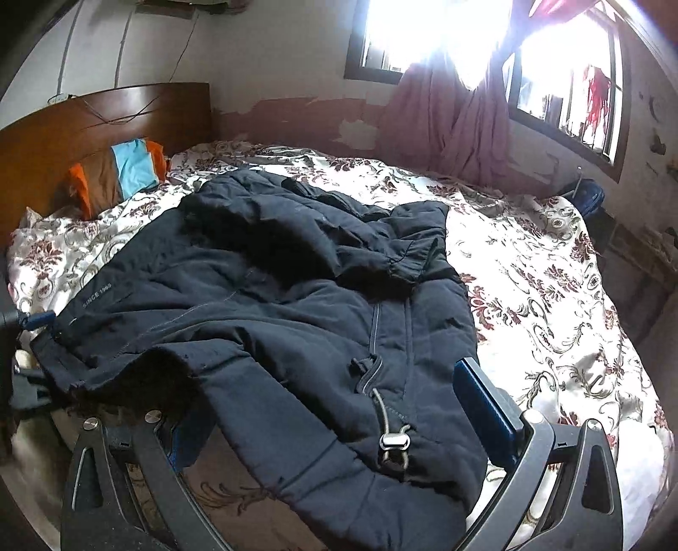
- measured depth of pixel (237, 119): 51.2 in
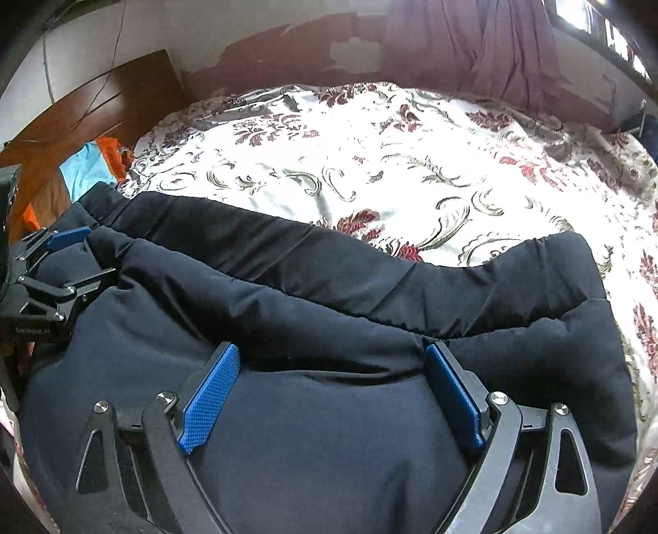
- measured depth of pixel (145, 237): 6.0 in
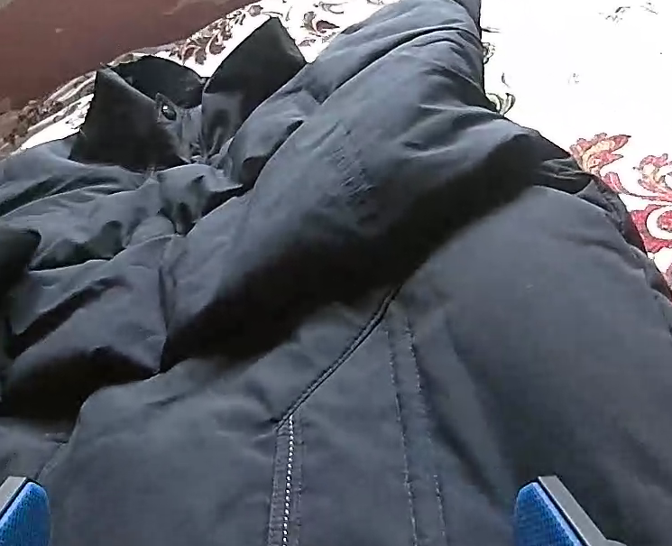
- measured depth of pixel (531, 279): 5.4 in
